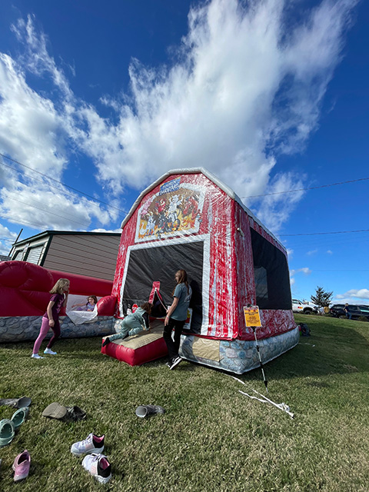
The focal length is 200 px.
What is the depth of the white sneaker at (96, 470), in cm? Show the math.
Edges: (84, 456), (110, 478)
Physical size parallel to the image plane ≈ 25.9 cm
Size in pixels = √((110 - 84)² + (478 - 456)²) = 34 px
Depth = focal length × physical size / size in pixels = 200 × 25.9 / 34 = 152.4 cm
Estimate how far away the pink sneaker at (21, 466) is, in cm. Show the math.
Edges: (23, 450), (20, 481)
Physical size parallel to the image plane ≈ 22.6 cm
Size in pixels = √((23 - 20)² + (481 - 450)²) = 31 px
Depth = focal length × physical size / size in pixels = 200 × 22.6 / 31 = 145.8 cm
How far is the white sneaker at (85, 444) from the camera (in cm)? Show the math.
Edges: (70, 446), (104, 442)
Physical size parallel to the image plane ≈ 28.9 cm
Size in pixels = √((104 - 70)² + (446 - 442)²) = 34 px
Depth = focal length × physical size / size in pixels = 200 × 28.9 / 34 = 170.0 cm
